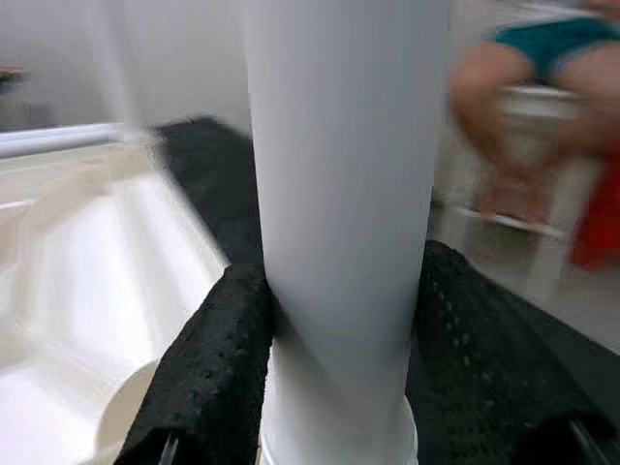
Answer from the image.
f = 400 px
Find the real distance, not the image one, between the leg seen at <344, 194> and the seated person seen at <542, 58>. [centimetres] 102.6 cm
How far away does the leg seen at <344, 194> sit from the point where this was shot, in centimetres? 6.8 cm
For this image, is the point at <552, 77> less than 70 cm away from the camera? No
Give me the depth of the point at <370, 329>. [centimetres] 8.0 cm
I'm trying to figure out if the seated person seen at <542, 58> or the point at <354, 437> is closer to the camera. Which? The point at <354, 437>
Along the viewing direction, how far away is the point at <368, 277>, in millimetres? 74 mm
